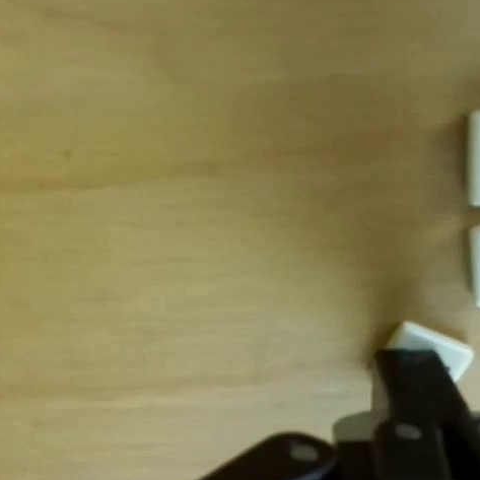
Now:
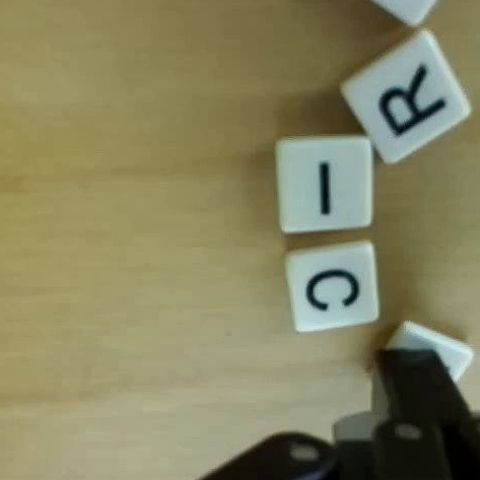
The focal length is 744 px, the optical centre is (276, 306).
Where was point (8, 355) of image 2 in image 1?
[186, 341]
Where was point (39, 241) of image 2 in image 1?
[225, 225]
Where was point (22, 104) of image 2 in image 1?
[221, 87]
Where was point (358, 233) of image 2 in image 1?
out of view
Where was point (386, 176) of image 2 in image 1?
out of view
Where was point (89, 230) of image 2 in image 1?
[276, 213]
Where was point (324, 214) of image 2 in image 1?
out of view
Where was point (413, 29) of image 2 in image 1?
out of view
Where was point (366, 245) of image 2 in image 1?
out of view
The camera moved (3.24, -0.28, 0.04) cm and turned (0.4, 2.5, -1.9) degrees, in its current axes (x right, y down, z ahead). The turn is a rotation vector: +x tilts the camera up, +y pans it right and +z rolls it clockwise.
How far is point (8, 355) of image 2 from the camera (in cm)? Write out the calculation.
Same point in image 1: (186, 341)
Lens distortion: small
Corrected for the turn = (186, 341) rotated by (-0.4, -2.5, 1.9) degrees = (152, 343)
Shift in x = 152 − 8 = 144 px
Pixels from centre = 152 − 276 = -124 px
Depth = (focal length × move right − pixels from centre × move ahead) ÷ shift = (744 × 3.24 − (-124) × 0.04) ÷ 144 = (2410.56 − (-4.96)) ÷ 144 = 2415.52 ÷ 144 = 16.8 cm
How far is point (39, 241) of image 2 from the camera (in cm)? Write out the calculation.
Same point in image 1: (225, 225)
Lens distortion: small
Corrected for the turn = (225, 225) rotated by (-0.4, -2.5, 1.9) degrees = (195, 228)
Shift in x = 195 − 39 = 156 px
Pixels from centre = 195 − 276 = -81 px
Depth = (focal length × move right − pixels from centre × move ahead) ÷ shift = (744 × 3.24 − (-81) × 0.04) ÷ 156 = (2410.56 − (-3.24)) ÷ 156 = 2413.8 ÷ 156 = 15.5 cm
